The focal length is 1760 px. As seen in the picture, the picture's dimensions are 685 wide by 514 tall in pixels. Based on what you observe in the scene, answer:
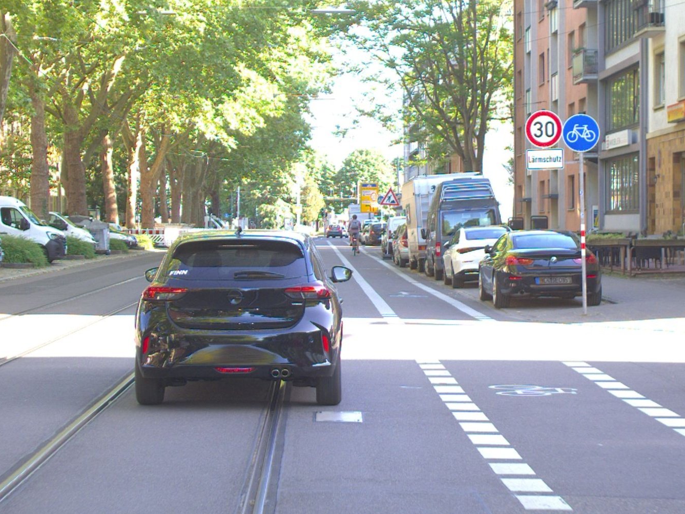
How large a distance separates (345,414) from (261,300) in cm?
124

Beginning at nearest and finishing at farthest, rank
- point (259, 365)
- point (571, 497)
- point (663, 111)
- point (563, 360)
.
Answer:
point (571, 497)
point (259, 365)
point (563, 360)
point (663, 111)

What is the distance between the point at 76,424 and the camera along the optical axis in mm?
13304

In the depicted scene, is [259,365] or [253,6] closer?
[259,365]

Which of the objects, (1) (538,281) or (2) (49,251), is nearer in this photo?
(1) (538,281)

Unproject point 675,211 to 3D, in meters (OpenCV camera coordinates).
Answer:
(10.07, -1.36, 53.09)

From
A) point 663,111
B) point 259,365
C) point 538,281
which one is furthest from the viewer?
point 663,111

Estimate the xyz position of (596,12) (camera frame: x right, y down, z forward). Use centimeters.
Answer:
(990, -945, 6832)

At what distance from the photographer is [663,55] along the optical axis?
181 feet

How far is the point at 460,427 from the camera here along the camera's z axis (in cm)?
1338

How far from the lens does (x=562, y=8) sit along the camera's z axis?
7810cm

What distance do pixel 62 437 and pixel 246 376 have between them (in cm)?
168

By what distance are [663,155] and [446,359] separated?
36.9 meters

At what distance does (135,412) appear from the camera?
14.2 m

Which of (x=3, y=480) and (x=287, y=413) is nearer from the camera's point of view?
(x=3, y=480)

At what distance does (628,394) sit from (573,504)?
6.45 m

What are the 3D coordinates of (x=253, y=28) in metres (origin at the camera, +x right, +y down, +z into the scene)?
(-3.68, -9.39, 72.63)

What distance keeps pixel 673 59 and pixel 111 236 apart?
33.4m

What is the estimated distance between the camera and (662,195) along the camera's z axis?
5499cm

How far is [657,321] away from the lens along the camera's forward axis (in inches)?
1055

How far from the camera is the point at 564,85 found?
77.5 m

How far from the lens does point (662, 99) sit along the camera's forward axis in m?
55.1

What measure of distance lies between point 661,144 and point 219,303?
42983 millimetres
